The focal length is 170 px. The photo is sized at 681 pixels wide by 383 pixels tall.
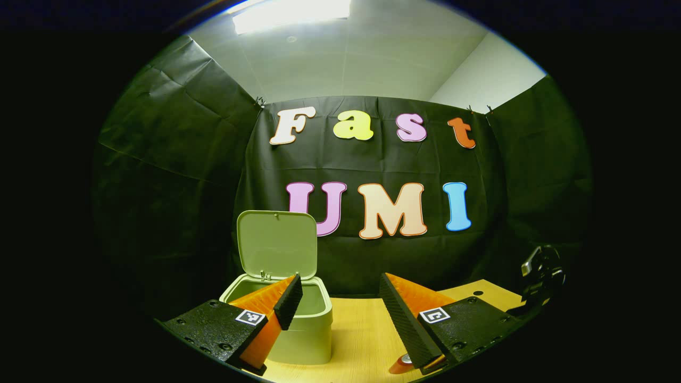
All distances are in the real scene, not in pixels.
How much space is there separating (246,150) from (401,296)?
3.674 ft

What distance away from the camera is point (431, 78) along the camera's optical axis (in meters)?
1.369

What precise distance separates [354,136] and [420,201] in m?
0.534

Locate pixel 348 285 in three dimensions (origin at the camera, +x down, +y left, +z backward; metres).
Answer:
(0.545, -0.044, -0.756)

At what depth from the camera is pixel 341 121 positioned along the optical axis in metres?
0.921

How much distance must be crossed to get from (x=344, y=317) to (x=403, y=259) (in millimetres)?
439

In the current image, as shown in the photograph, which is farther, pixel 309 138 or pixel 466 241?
pixel 309 138

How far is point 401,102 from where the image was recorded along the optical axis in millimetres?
905

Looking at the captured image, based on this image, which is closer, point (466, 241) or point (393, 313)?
point (393, 313)

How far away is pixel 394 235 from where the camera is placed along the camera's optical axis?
77.1 centimetres

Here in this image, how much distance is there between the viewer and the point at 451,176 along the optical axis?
75.9 cm

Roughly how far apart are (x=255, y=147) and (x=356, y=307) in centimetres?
111.0

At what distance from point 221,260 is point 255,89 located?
2430 millimetres

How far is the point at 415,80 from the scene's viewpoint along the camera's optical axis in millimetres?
1490

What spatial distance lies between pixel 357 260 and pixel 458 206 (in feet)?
2.014

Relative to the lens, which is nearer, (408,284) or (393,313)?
(393,313)

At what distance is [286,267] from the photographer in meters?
0.358

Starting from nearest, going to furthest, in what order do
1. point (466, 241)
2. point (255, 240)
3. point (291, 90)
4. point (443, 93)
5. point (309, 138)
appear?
point (255, 240) → point (466, 241) → point (309, 138) → point (443, 93) → point (291, 90)

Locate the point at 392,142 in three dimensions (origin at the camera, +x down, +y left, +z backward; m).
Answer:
(-0.320, -0.288, -0.862)

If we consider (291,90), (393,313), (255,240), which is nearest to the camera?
(393,313)

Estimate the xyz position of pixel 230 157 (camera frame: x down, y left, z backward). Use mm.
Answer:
(-226, 617, -779)

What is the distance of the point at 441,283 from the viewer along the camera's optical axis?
26.33 inches

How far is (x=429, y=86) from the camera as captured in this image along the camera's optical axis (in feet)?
4.972
